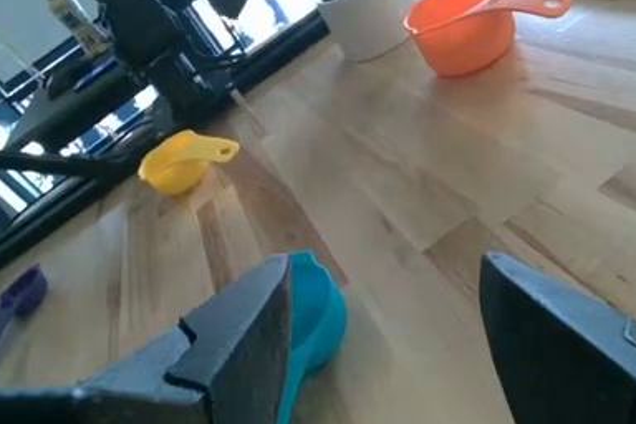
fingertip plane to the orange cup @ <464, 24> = 331 mm.
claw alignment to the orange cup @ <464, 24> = Right 81 mm and up 28 mm.
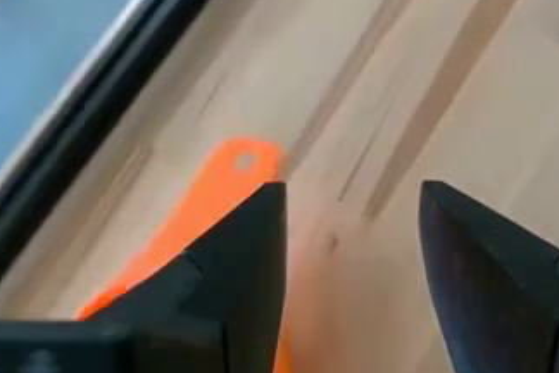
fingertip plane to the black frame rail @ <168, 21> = 195 mm.
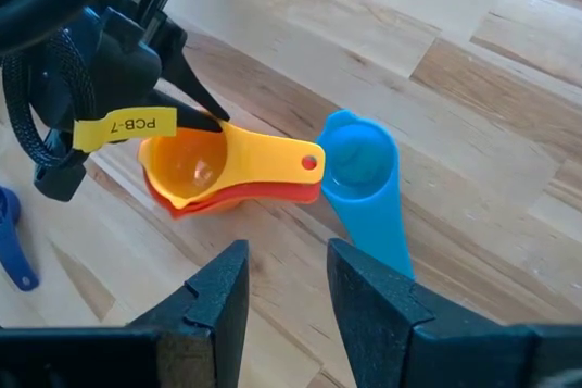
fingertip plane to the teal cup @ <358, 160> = 156 mm.
